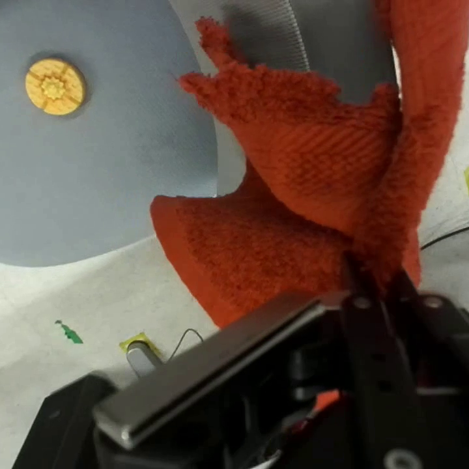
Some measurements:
Prompt: Which side should I shove the yellow disc from, left or right, so it slides out of the frame across the more distant side edge?
Response: left

Prompt: Hit the yellow disc sideways toward the nearest side edge of the frame. Which way is that, left or right?
Response: left

